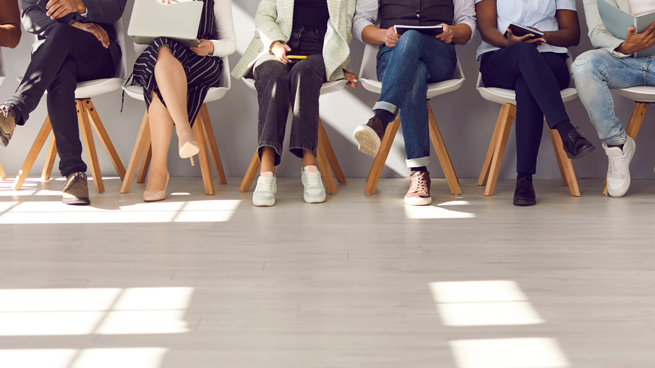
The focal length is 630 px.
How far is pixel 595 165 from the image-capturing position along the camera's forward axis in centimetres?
347

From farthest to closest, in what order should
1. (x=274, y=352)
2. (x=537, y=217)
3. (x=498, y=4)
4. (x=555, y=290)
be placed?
(x=498, y=4)
(x=537, y=217)
(x=555, y=290)
(x=274, y=352)

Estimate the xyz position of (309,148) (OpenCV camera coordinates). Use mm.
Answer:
(-81, -159, 2820)

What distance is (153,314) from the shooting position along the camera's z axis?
1.51 m

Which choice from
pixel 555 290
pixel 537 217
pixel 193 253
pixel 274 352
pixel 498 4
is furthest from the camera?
pixel 498 4

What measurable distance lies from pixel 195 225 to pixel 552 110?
1.57 meters

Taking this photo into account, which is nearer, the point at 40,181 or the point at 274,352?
the point at 274,352

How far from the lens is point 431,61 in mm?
2885

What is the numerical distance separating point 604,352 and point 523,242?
0.87 metres

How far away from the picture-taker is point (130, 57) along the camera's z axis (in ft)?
11.7

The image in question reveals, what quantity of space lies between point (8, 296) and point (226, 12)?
186 centimetres

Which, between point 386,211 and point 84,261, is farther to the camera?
point 386,211

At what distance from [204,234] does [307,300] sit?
78 centimetres

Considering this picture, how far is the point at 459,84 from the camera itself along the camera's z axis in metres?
3.00

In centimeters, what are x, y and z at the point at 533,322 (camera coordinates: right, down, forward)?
(48, 32, 147)

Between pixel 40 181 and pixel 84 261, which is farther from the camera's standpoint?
pixel 40 181

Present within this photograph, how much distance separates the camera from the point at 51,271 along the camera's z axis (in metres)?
1.84

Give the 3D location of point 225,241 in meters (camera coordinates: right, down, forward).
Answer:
(-0.35, 0.20, 2.17)

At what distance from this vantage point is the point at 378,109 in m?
2.72

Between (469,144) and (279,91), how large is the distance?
1227 millimetres

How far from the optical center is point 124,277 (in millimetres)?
1790

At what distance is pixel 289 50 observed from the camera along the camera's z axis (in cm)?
299

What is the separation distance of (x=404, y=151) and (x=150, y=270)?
78.1 inches
